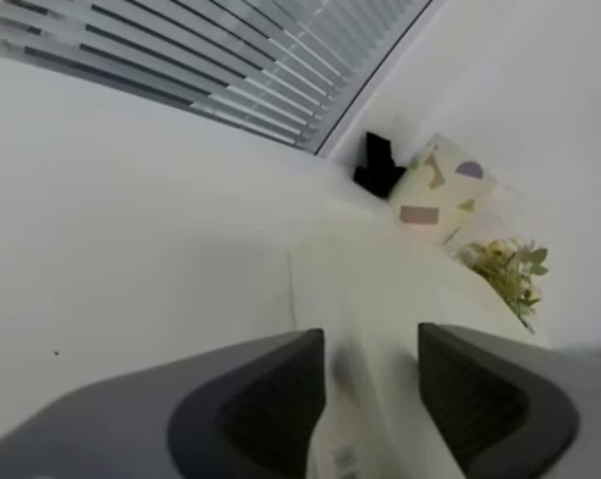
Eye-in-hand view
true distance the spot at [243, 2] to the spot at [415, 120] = 479 millimeters
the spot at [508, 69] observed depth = 440 millimeters
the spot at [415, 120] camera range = 573 millimeters
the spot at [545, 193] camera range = 422 millimeters
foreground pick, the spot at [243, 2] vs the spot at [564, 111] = the spot at [243, 2]
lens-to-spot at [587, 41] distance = 280 millimeters
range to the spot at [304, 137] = 505 millimeters
